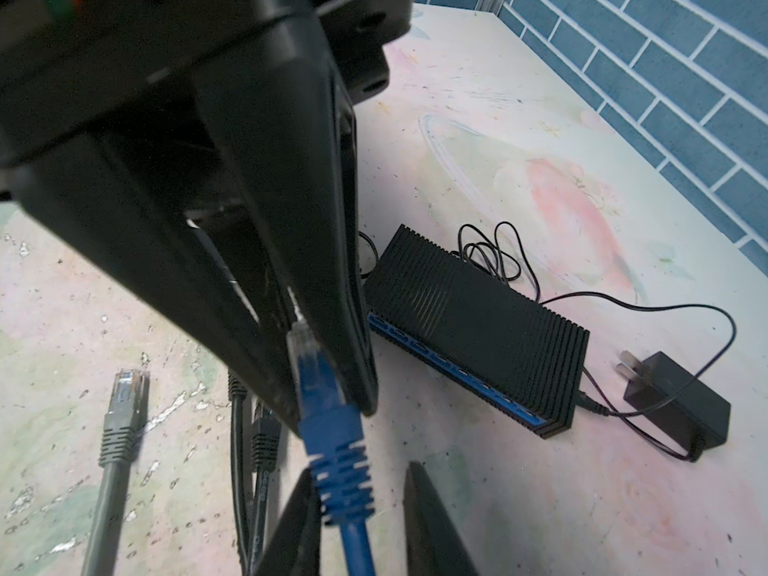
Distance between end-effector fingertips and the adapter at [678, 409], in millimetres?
Looks like 255 mm.
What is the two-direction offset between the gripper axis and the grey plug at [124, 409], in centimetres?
The alignment correction needed for the grey plug at [124, 409] in the gripper's own frame is 11.3 cm left and 5.5 cm down.
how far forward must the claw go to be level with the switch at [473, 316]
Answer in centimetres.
It's 14.1 cm.
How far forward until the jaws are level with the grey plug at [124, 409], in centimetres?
Around 7.6 cm to go.
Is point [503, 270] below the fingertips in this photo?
No.
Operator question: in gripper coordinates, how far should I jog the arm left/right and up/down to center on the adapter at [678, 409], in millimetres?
The alignment correction needed for the adapter at [678, 409] in the end effector's frame is 207 mm right and 97 mm down.
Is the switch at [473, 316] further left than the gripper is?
no
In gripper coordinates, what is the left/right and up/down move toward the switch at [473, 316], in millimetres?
The sideways and vertical offset from the gripper's axis to the switch at [473, 316] is 77 mm right and 48 mm down.
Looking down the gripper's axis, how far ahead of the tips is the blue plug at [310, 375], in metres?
It's 0.008 m.
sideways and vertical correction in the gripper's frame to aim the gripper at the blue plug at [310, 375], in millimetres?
To line the gripper up with the blue plug at [310, 375] in its own frame, it should move 10 mm left and 25 mm up.
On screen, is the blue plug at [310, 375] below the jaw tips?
No.
